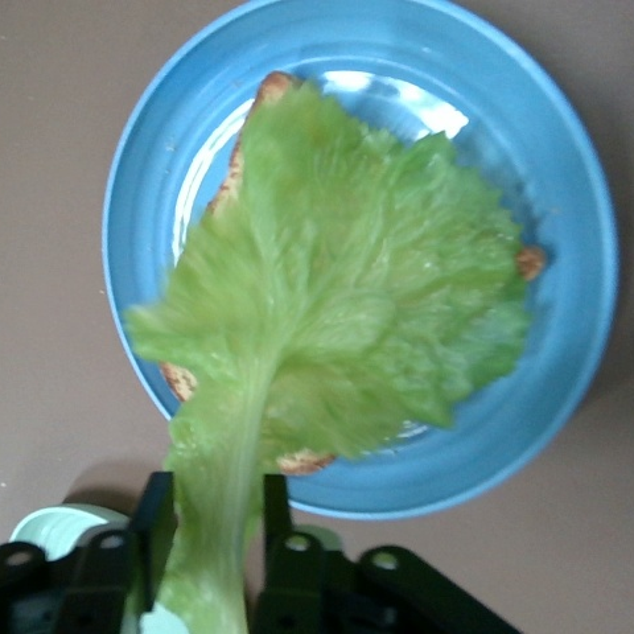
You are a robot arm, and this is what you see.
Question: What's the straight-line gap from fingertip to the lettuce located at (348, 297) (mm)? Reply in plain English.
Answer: Straight-line range from the fingertips to the lettuce located at (348, 297): 78 mm.

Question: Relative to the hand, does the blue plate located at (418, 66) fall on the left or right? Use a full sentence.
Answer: To bring the tool in line with the blue plate located at (418, 66), nudge it right.

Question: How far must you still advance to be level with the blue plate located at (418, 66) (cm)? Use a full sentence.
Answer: The forward offset of the blue plate located at (418, 66) from the gripper's fingertips along the approach axis is 2.6 cm.

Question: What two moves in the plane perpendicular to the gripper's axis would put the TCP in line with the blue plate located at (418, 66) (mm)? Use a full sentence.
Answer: To center the blue plate located at (418, 66) on the tool axis, the gripper moves 67 mm to the right and 144 mm up.

